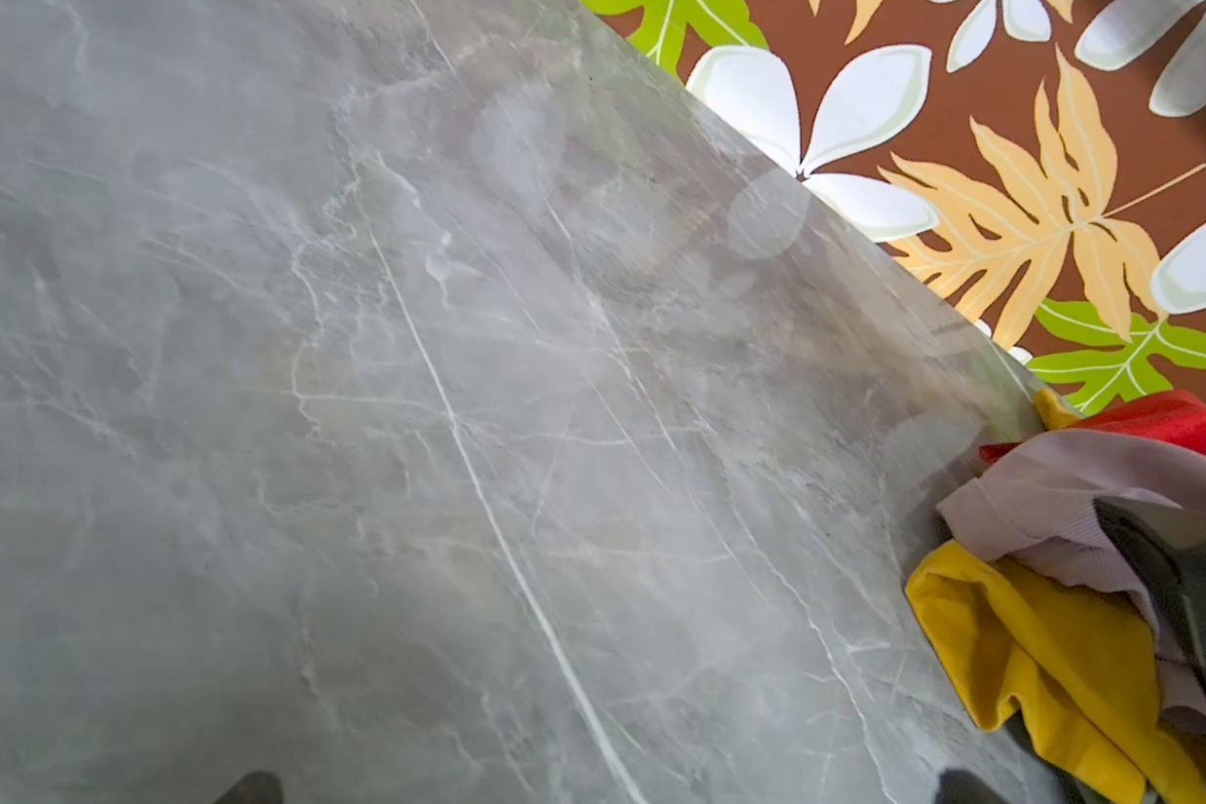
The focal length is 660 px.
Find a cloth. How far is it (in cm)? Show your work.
Pixel: (1047, 649)
Edge pixels: (1044, 758), (1131, 607)
Size in the image = √((1131 - 1044)² + (758 - 607)²) = 174 px
Actual size ≈ 8.1 cm
Depth = focal length × actual size / size in the image = 660 × 8.1 / 174 = 30.7 cm
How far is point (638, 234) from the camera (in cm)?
34.2
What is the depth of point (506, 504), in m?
0.221
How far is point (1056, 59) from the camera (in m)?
0.446
